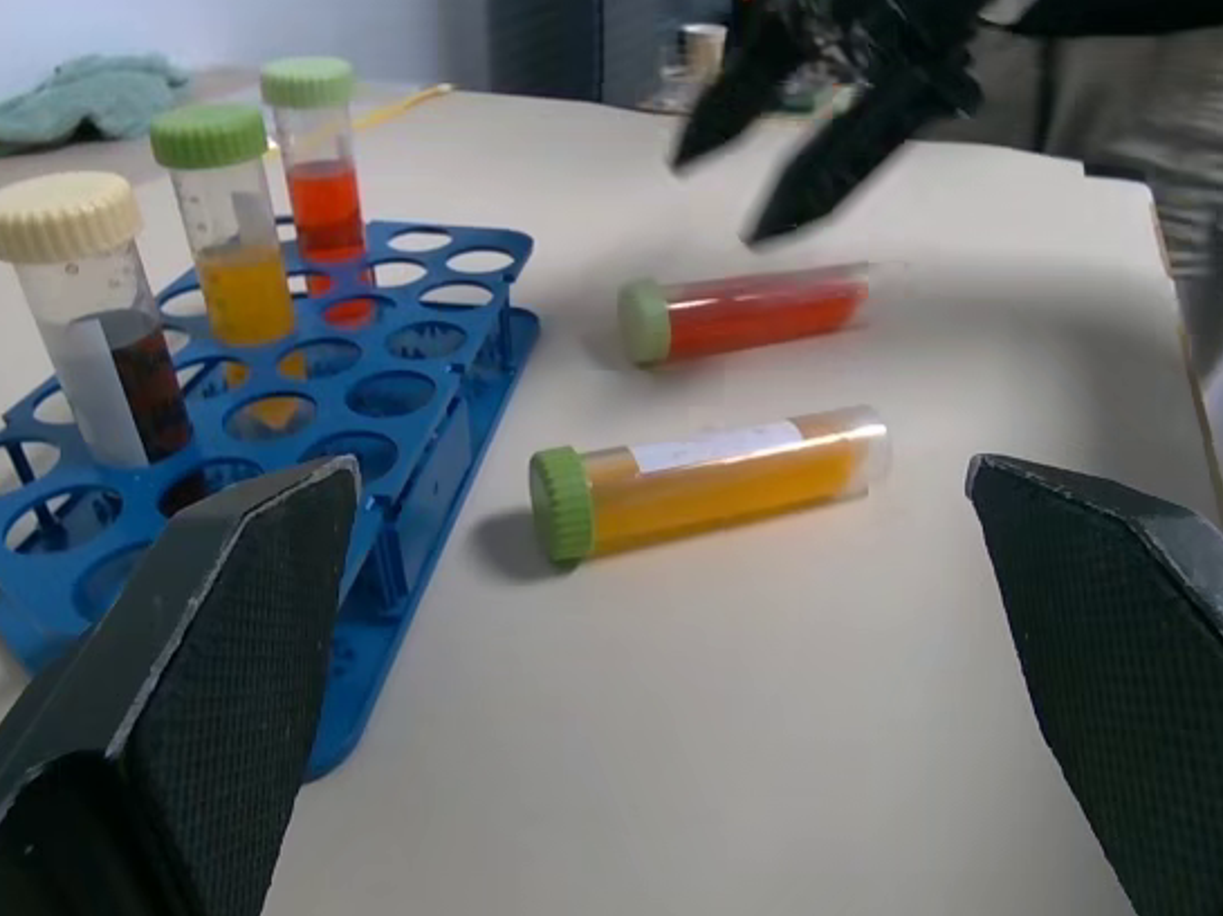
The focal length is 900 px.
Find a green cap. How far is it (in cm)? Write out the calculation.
Pixel: (209, 135)
Endpoints: (151, 140), (265, 132)
Span in the image = sqrt((265 - 151)^2 + (140 - 132)^2) = 114 px
Actual span ≈ 3.2 cm
Distance from the camera = focal length * actual span / span in the image = 900 * 3.2 / 114 = 25.3 cm
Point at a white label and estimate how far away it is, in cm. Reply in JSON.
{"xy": [764, 438], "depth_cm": 27.7}
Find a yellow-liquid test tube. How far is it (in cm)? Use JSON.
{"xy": [649, 495], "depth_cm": 26.1}
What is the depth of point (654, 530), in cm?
27.0
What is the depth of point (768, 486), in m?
0.274
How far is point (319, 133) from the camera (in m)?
0.333
